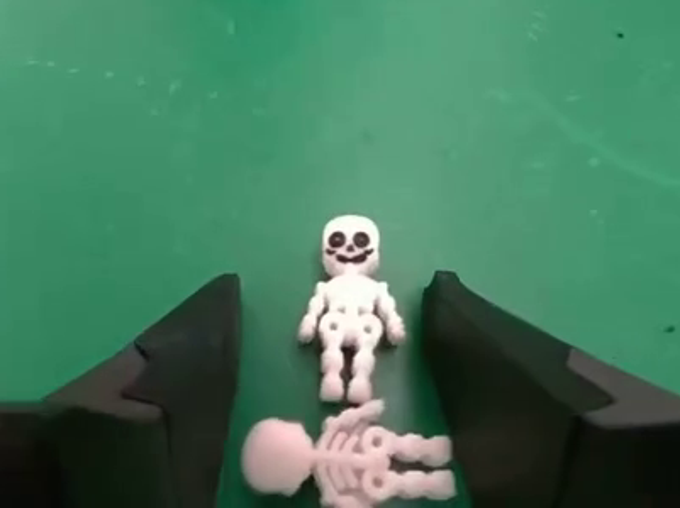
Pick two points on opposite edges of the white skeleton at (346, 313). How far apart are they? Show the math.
True size: about 3.3 cm
Opposite edges: (323, 231), (370, 399)
Size in the image = sqrt((370 - 323)^2 + (399 - 231)^2) = 174 px
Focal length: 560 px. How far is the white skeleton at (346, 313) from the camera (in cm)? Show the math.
Distance from the camera = focal length * true size / size in the image = 560 * 3.3 / 174 = 10.6 cm
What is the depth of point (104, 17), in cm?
14.1
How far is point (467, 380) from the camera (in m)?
0.091
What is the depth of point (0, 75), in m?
0.133
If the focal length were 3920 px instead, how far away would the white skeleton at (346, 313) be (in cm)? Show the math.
Distance from the camera = focal length * true size / size in the image = 3920 * 3.3 / 174 = 74.3 cm
